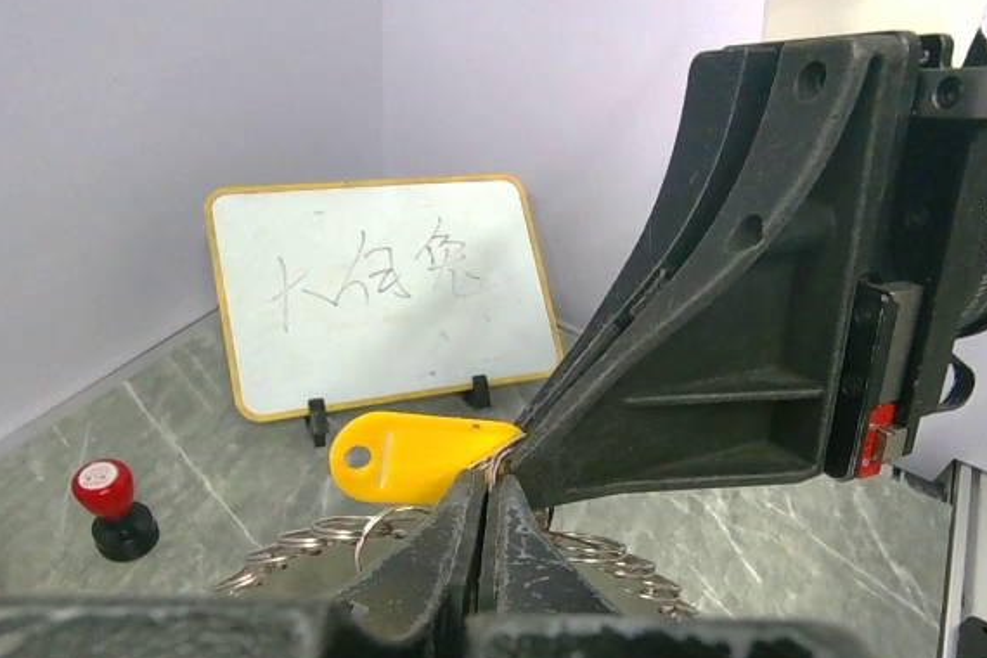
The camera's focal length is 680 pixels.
Quick one: the whiteboard or the yellow key, which is farther out from the camera?
[A] the whiteboard
[B] the yellow key
A
Looking at the picture, what's the actual width of the whiteboard?
[A] 8.2 inches
[B] 3.9 inches
A
longest dimension the whiteboard
[A] 23.0 inches
[B] 11.8 inches
[C] 3.1 inches
[D] 6.0 inches
B
What's the camera's distance to the red-capped knob?
[A] 17.4 inches
[B] 12.4 inches
A
